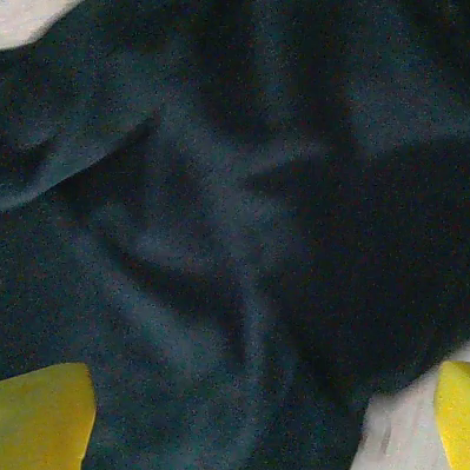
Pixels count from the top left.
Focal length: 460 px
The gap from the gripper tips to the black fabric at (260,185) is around 10.5 cm.
